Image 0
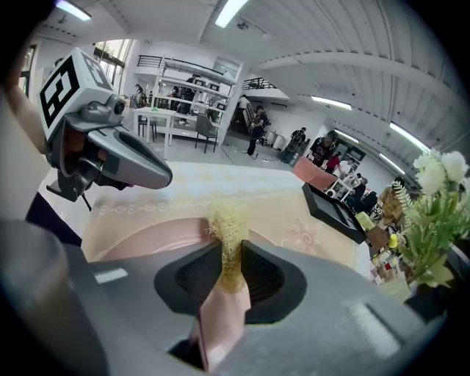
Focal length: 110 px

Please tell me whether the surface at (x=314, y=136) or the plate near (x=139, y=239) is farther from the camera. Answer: The surface at (x=314, y=136).
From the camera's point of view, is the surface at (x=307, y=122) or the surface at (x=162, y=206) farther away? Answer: The surface at (x=307, y=122).
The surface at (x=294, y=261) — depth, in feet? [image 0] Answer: 0.2 ft.
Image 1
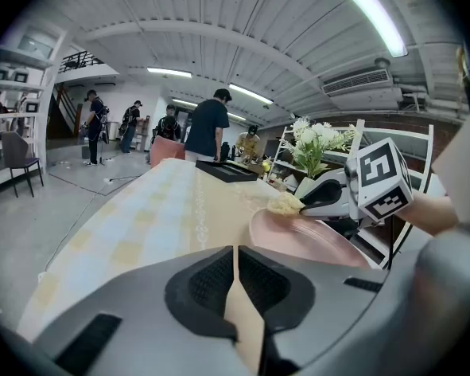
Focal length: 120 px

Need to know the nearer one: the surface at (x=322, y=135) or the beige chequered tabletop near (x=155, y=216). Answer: The beige chequered tabletop near (x=155, y=216).
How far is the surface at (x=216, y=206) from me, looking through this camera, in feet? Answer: 0.9 ft.
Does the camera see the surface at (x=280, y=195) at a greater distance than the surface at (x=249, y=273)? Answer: Yes.
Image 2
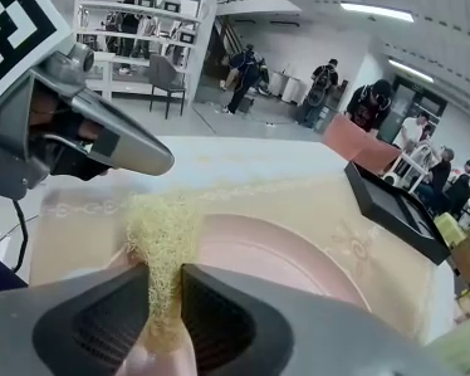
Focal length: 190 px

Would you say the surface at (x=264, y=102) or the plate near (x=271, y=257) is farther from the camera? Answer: The surface at (x=264, y=102).
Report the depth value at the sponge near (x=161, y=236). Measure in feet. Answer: 0.3 ft.
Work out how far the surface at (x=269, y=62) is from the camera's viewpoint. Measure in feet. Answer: 16.5 ft.
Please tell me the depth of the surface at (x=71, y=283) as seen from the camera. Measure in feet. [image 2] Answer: 0.2 ft.
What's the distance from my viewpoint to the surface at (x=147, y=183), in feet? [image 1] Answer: 0.9 ft.
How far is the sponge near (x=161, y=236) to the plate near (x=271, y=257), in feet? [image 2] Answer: 0.4 ft.
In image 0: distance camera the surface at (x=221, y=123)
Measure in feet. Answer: 10.7 ft.
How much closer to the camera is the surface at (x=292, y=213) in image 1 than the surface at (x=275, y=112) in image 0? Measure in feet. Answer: 14.7 ft.
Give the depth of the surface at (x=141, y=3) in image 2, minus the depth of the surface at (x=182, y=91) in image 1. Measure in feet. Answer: -7.0 ft.
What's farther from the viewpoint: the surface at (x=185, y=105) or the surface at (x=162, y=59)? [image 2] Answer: The surface at (x=185, y=105).
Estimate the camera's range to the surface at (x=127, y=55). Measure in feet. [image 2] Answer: 8.2 ft.
